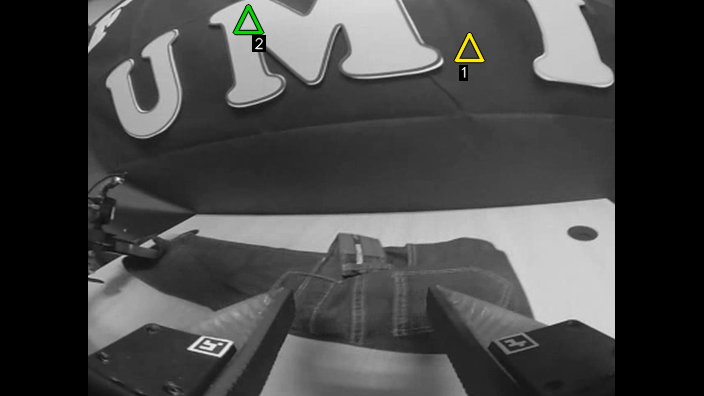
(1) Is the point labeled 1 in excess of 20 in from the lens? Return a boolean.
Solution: false
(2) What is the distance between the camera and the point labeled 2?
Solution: 12 in or so.
